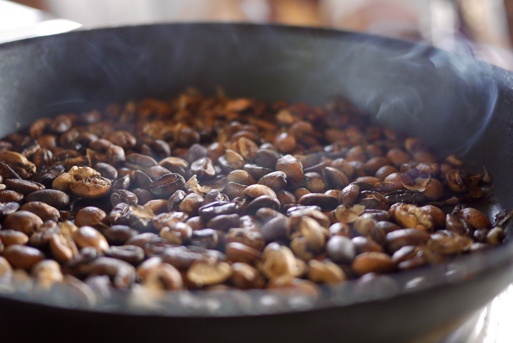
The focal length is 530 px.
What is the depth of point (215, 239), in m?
0.124
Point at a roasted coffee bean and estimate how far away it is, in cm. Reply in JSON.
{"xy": [114, 271], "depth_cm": 11.2}
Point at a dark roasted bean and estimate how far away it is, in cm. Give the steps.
Position in the image: (49, 197)
Endpoints: (26, 195), (69, 199)
Apparent size = √((69 - 26)² + (199 - 195)²) = 43 px
Physical size ≈ 1.1 cm
Depth = focal length · physical size / apparent size = 530 · 1.1 / 43 = 13.6 cm
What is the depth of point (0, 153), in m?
0.159
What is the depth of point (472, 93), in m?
0.160
